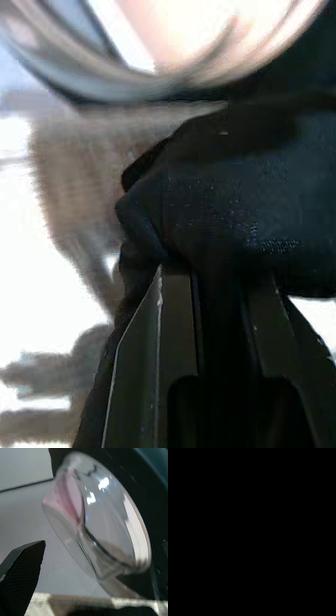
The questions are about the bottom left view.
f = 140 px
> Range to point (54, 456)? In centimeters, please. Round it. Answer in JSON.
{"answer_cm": 29}
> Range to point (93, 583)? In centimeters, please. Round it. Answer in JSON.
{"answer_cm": 64}
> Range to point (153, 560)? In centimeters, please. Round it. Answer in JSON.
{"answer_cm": 18}
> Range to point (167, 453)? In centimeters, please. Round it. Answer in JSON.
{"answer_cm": 12}
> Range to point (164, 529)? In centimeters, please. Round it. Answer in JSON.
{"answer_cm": 15}
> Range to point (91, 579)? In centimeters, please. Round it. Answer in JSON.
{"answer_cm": 66}
